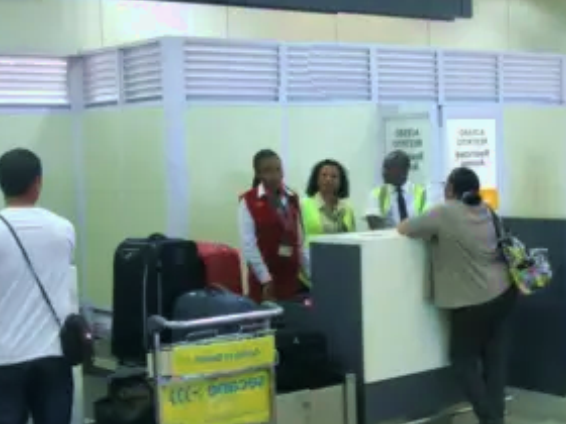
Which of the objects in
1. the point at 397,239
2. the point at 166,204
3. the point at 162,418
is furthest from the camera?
the point at 166,204

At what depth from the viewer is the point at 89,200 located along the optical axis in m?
9.51

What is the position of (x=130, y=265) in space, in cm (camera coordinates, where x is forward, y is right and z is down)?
(592, -83, 30)

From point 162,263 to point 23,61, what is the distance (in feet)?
13.3

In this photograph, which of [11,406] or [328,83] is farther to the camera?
[328,83]

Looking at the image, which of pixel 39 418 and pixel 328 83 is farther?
pixel 328 83

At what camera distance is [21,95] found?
9.32 meters

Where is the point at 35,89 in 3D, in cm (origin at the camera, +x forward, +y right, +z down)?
(943, -212, -107)

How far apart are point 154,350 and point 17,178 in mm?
937

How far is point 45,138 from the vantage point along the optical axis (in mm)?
9449

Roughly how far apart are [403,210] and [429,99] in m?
2.75

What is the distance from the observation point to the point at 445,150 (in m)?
9.62

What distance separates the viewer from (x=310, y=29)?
10599mm

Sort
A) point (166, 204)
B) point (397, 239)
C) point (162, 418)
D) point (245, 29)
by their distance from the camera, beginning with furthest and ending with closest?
point (245, 29) > point (166, 204) > point (397, 239) > point (162, 418)

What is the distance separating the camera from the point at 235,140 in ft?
28.6

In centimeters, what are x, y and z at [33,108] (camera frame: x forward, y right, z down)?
(938, -213, -90)

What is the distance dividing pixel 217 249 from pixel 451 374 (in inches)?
81.7

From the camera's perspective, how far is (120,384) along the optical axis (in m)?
4.99

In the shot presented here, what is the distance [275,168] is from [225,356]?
8.03 feet

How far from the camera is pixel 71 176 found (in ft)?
31.6

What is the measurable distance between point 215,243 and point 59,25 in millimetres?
2661

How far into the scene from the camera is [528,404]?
22.3 feet

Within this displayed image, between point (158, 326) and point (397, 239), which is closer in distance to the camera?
point (158, 326)
